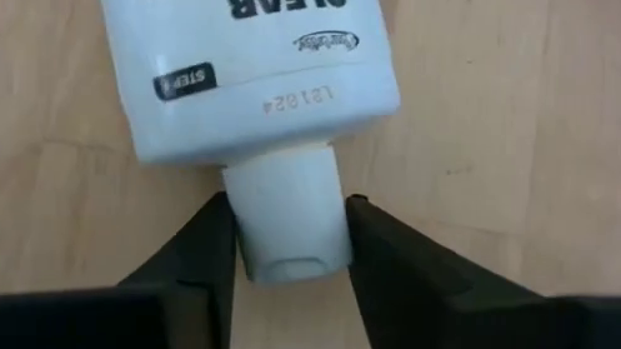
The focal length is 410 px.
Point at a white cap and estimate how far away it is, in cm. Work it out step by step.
Location: (283, 184)
Edge pixels: (276, 151), (301, 279)
Size in the image = sqrt((301 - 276)**2 + (279 - 151)**2) = 130 px
Actual size ~ 2.8 cm
Depth = focal length * actual size / size in the image = 410 * 2.8 / 130 = 8.8 cm
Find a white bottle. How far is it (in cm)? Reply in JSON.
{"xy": [246, 29], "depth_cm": 7.7}
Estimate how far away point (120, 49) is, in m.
0.086
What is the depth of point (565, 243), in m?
0.118
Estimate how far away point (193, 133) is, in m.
0.078
